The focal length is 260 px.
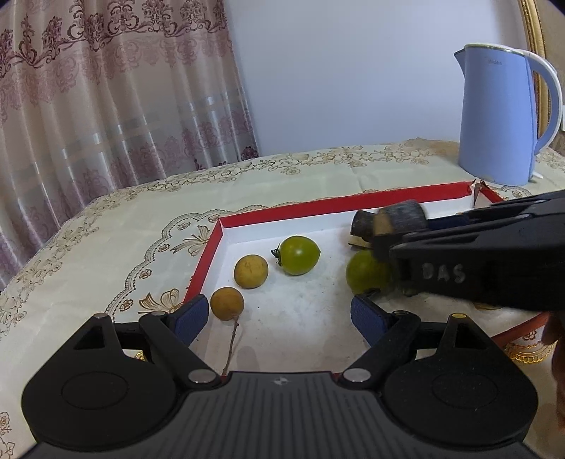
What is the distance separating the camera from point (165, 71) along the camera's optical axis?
0.812 m

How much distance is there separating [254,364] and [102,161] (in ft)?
2.786

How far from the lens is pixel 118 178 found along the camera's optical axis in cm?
77.2

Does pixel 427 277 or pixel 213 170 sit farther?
pixel 213 170

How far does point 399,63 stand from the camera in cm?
84.0

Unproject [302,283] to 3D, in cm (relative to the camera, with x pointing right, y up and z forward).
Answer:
(1.9, -4.2, 22.5)

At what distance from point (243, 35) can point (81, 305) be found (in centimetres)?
125.7

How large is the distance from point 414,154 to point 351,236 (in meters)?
0.326

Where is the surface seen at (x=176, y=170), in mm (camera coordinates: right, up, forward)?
(-399, 247, 939)

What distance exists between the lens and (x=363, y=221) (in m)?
0.231

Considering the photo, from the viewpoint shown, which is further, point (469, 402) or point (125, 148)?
point (125, 148)

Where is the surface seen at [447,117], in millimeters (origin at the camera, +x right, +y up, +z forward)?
(724, 509, 897)

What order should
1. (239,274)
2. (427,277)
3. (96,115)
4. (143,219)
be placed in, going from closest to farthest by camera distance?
(427,277) < (239,274) < (143,219) < (96,115)

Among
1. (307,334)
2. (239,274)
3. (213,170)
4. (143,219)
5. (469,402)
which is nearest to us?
(469,402)

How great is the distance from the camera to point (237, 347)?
182mm

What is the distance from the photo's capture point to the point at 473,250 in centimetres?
6.6

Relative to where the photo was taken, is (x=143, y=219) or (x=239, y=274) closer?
(x=239, y=274)

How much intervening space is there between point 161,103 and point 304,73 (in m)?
0.620

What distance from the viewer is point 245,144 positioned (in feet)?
4.252

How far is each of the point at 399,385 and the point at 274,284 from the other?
0.597 ft

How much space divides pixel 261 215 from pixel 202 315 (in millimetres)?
171

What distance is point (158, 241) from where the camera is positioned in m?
0.345

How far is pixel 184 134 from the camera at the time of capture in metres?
0.975
